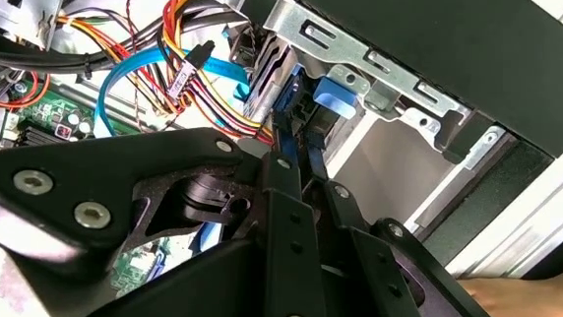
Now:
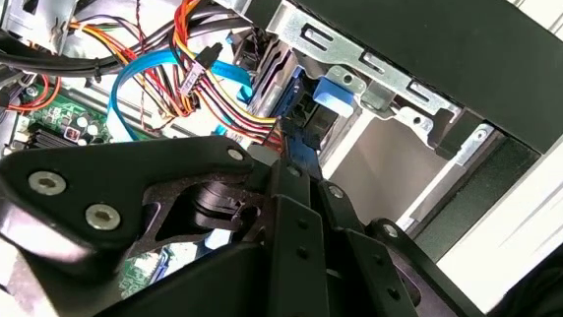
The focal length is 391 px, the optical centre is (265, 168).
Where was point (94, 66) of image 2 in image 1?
[84, 62]
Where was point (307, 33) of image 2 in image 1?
[307, 30]
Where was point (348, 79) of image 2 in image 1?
[351, 78]
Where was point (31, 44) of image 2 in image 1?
[18, 39]
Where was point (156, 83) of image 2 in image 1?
[149, 80]
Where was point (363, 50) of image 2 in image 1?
[368, 49]
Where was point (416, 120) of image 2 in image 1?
[423, 122]
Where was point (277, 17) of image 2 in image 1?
[275, 12]
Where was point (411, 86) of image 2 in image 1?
[419, 86]
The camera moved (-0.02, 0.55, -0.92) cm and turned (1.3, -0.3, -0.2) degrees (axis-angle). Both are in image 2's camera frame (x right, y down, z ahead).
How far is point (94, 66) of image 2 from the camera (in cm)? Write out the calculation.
Same point in image 1: (84, 62)
Lens distortion: small
Corrected for the turn = (84, 62) rotated by (-1.3, 0.3, 0.2) degrees = (88, 71)
Disparity in x = 88 − 94 = -6 px, too small to triangulate
Depth by eye ≈ 25.3 cm
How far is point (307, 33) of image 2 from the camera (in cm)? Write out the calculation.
Same point in image 1: (307, 30)
Lens distortion: small
Corrected for the turn = (307, 30) rotated by (-1.3, 0.3, 0.2) degrees = (309, 40)
Disparity in y = 40 − 33 = 7 px, too small to triangulate
Depth by eye ≈ 14.1 cm
